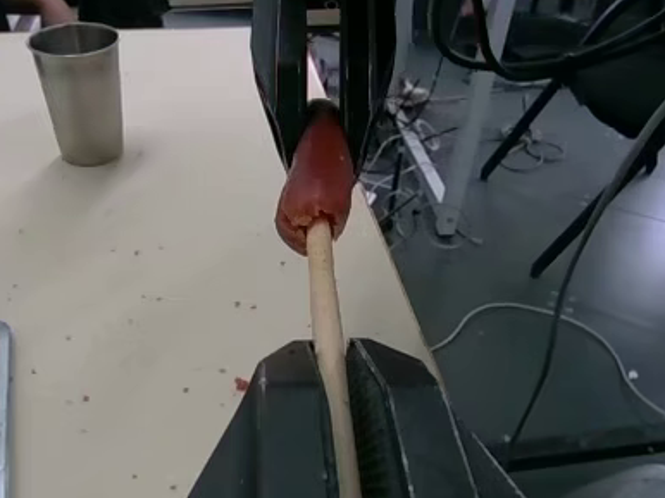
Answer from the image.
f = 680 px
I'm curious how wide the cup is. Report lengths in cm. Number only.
5.5
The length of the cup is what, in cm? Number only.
9.9
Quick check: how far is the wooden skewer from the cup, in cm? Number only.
42.2
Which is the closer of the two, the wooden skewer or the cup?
wooden skewer
